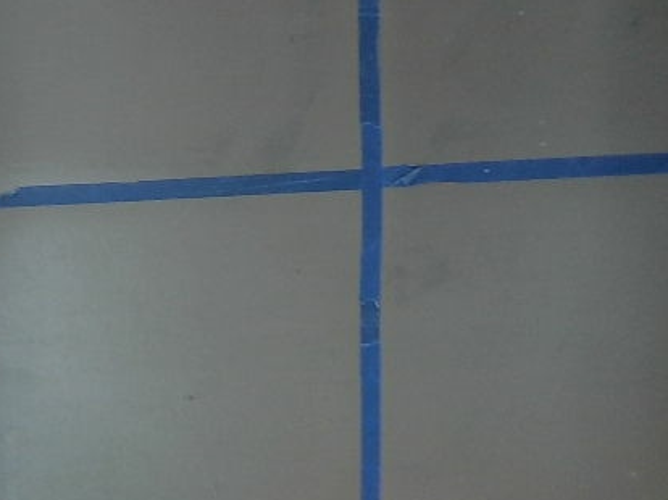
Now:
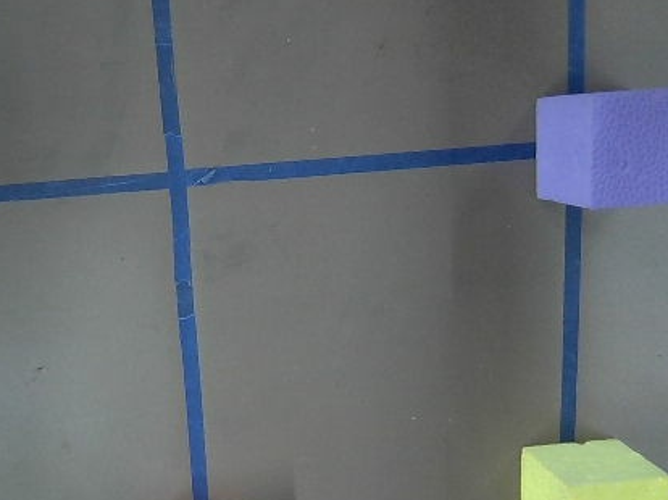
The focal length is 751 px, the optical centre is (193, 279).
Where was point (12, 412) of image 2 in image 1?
[155, 446]
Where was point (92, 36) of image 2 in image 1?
[282, 3]
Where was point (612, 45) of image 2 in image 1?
out of view
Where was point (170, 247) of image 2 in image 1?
[356, 260]
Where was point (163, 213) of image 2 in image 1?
[351, 219]
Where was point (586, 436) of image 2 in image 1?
out of view
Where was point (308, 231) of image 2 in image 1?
[526, 246]
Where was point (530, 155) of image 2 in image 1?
out of view
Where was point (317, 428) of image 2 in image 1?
[516, 481]
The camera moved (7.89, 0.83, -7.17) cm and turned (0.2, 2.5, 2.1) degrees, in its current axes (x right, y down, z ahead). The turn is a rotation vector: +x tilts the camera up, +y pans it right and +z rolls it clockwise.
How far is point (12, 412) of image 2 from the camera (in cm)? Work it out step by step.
Same point in image 1: (155, 446)
Lens distortion: small
With the camera's turn undone = (155, 446) rotated by (-0.2, -2.5, -2.1) degrees = (128, 451)
Parallax in x = 128 - 12 = 116 px
Pixels from centre = 128 - 193 = -65 px
Depth = (focal length * move right - pixels from centre * move ahead) / parallax = (751 * 7.89 - (-65) * (-7.17)) / 116 = (5925.39 - 466.05) / 116 = 5459.34 / 116 = 47.1 cm
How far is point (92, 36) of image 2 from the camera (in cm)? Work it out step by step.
Same point in image 1: (282, 3)
Lens distortion: small
With the camera's turn undone = (282, 3) rotated by (-0.2, -2.5, -2.1) degrees = (239, 5)
Parallax in x = 239 - 92 = 147 px
Pixels from centre = 239 - 193 = 46 px
Depth = (focal length * move right - pixels from centre * move ahead) / parallax = (751 * 7.89 - 46 * (-7.17)) / 147 = (5925.39 - (-329.82)) / 147 = 6255.21 / 147 = 42.6 cm
